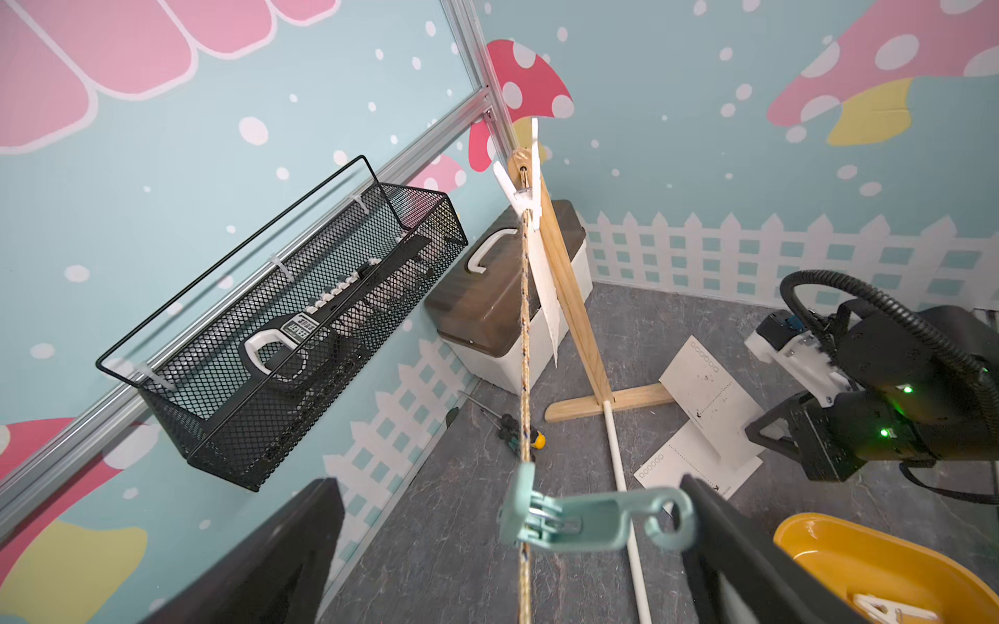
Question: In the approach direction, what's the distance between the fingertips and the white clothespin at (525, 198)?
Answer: Roughly 20.3 cm.

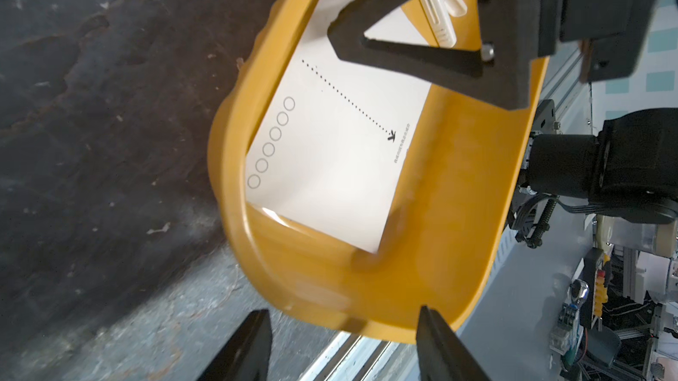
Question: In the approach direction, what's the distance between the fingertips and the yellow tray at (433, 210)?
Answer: Roughly 9.8 cm.

